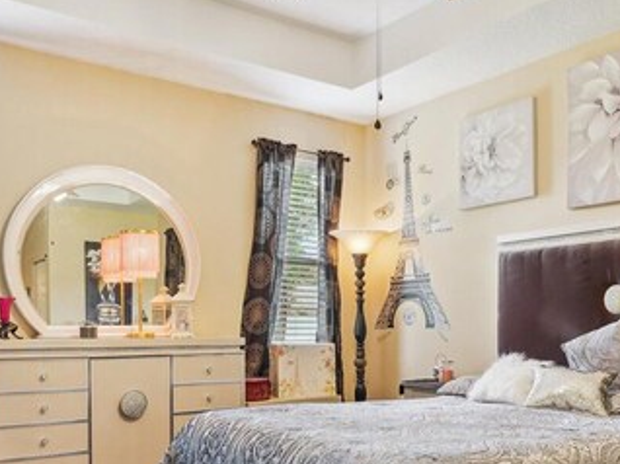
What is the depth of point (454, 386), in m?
3.76
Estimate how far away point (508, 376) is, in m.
3.35
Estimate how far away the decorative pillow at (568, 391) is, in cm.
298.8
